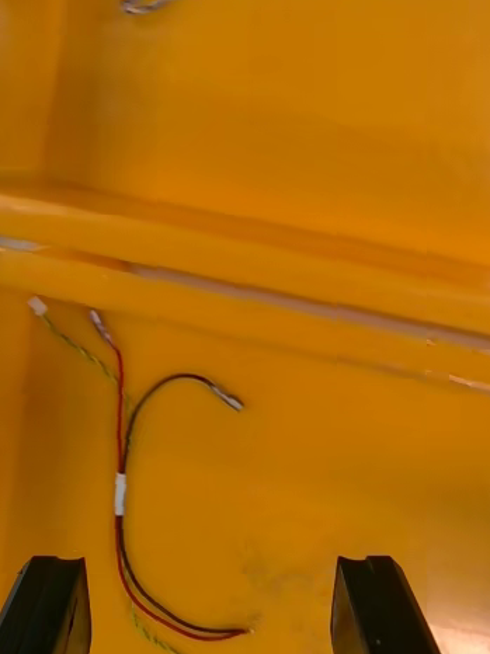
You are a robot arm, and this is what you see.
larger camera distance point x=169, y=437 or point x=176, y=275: Point x=169, y=437
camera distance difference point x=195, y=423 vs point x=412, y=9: 0.044m
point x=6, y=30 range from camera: 0.193m
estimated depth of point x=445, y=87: 0.236m
